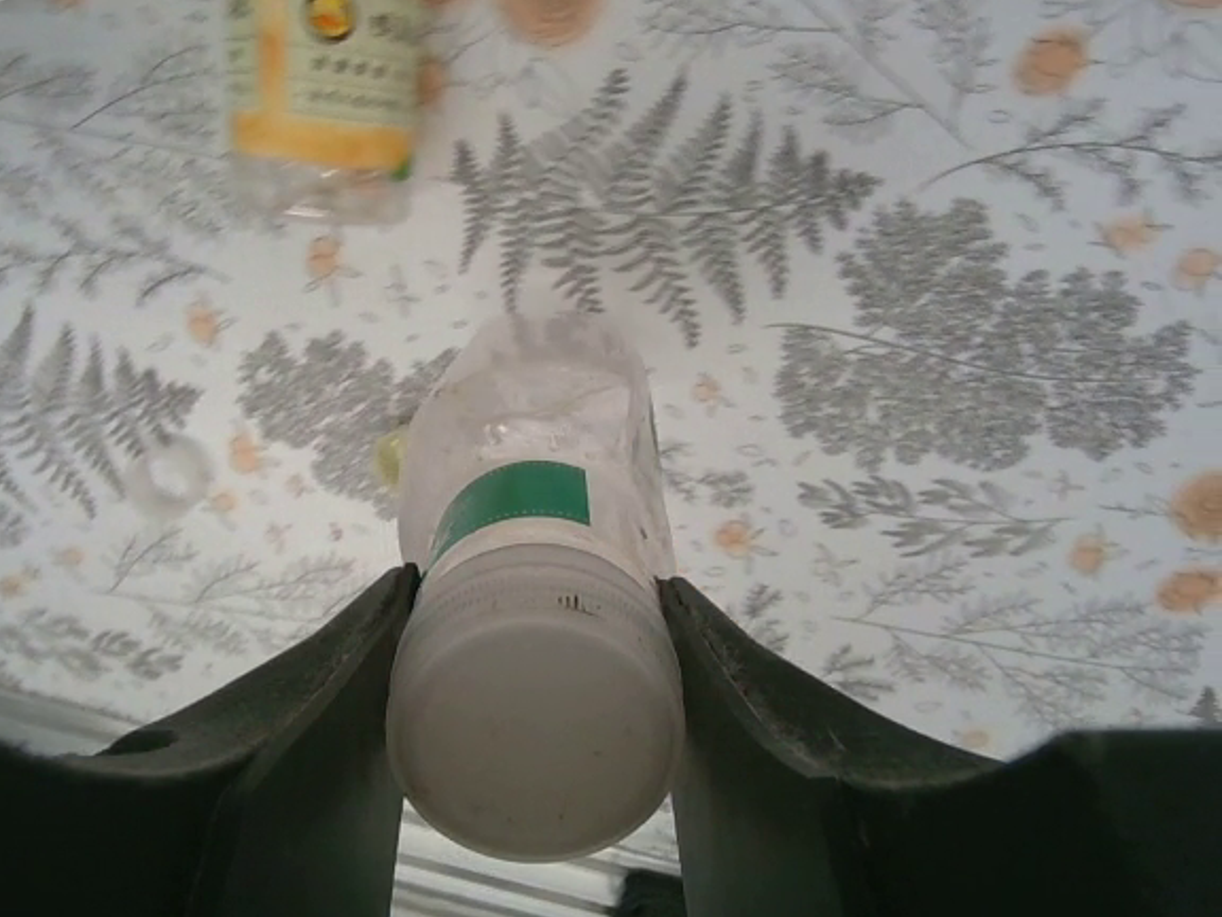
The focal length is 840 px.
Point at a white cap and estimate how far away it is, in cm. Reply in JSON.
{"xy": [535, 739], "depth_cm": 11.3}
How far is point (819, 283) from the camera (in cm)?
31.8
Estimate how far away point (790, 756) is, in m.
0.07
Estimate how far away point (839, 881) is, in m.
0.06
